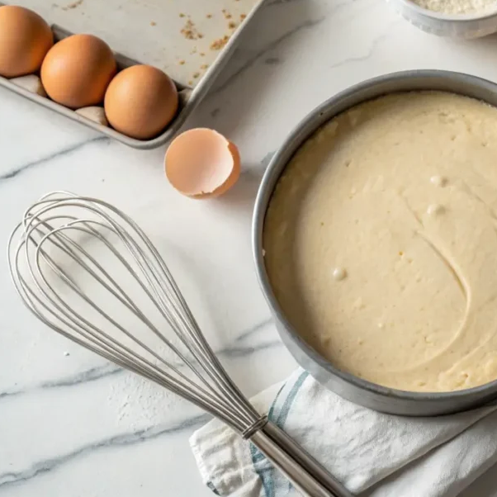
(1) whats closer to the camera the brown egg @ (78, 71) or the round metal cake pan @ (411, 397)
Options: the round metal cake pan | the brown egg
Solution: the round metal cake pan
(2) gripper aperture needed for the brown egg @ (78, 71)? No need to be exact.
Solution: 5 centimetres.
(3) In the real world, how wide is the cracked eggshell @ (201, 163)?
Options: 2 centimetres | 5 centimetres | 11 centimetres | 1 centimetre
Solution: 5 centimetres
